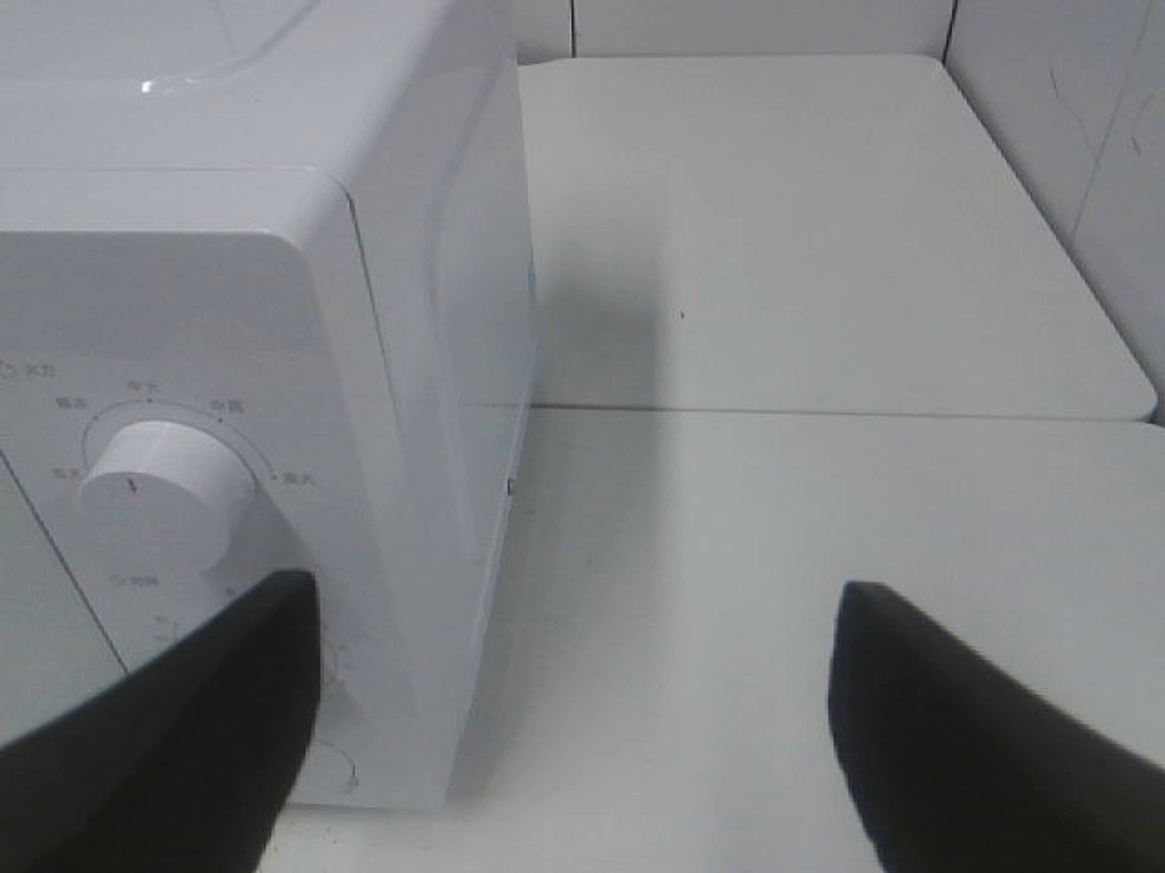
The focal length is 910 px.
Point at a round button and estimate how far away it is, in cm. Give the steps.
Location: (164, 499)
Opposite edges: (96, 464), (234, 533)
Span in pixels = √((234 − 96)² + (533 − 464)²) = 154 px
Physical span ≈ 3.4 cm
Depth = focal length × physical span / span in pixels = 910 × 3.4 / 154 = 20.1 cm
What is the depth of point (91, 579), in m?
0.257
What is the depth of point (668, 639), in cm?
39.6
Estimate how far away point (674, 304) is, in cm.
58.9
